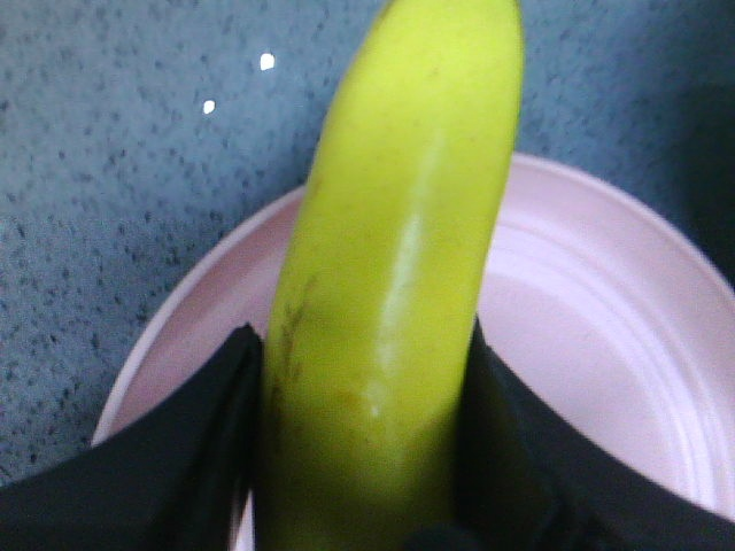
Checking: how far is the banana at (391,288) from the plate at (597,333)?
=> roughly 11.6 centimetres
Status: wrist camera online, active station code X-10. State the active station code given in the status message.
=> The active station code is X-10.
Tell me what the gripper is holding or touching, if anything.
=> The gripper appears to be holding a yellow-green banana-like object between its dark fingers.
Which has the larger distance to the camera, pixel (588,217) or the banana at (391,288)?
=> pixel (588,217)
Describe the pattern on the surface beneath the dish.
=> Small dark and light speckles
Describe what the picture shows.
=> A yellow-green banana-like object sits between dark gripper fingers above a round pale pink dish on a speckled blue-grey surface.
Measured from the camera, is the plate at (597,333) farther than pixel (430,386)?
=> yes
